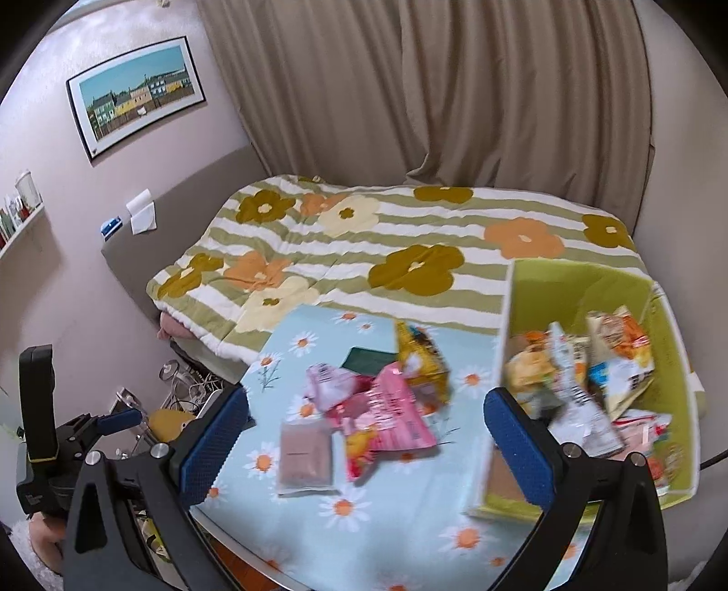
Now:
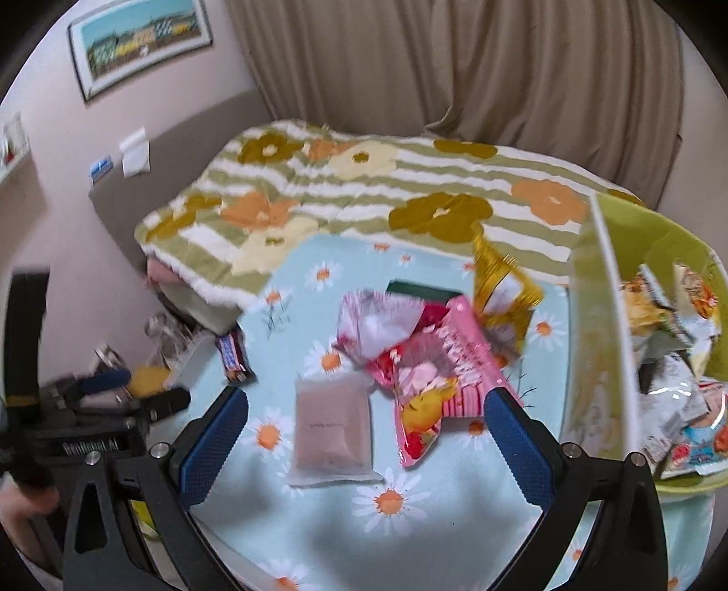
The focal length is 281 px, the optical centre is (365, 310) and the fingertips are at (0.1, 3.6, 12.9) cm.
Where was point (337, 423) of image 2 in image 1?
[306, 452]
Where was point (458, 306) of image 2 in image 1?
[392, 371]
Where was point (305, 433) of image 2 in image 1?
[286, 459]
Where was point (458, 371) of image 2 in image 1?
[379, 419]
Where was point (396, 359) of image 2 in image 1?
[341, 411]
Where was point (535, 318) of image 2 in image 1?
[460, 373]
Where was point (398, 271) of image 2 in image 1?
[358, 338]
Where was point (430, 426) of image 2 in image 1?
[360, 456]
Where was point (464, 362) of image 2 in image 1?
[384, 413]
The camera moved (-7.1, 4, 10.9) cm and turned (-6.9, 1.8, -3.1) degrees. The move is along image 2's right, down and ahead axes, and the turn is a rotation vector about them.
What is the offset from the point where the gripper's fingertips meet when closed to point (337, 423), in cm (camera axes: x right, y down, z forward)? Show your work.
Match in image 1: (306, 452)
Lens distortion: too large to triangulate
Estimated depth: about 22.5 cm
Right of the camera: about -2.4 cm
Down from the camera: about 9.6 cm
From the fingertips = (right, down, depth) - fingertips = (-2.4, 9.6, 22.5) - (0.1, 3.6, 12.9) = (-2.5, 6.0, 9.6) cm
Would the fingertips close on that exact spot? no
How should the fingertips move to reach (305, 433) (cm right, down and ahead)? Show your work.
Match in image 1: (286, 459)
Lens distortion: too large to triangulate
Estimated depth: about 22.5 cm
Right of the camera: about -5.2 cm
Down from the camera: about 10.8 cm
From the fingertips = (right, down, depth) - fingertips = (-5.2, 10.8, 22.5) - (0.1, 3.6, 12.9) = (-5.3, 7.2, 9.6) cm
Would the fingertips close on that exact spot? no
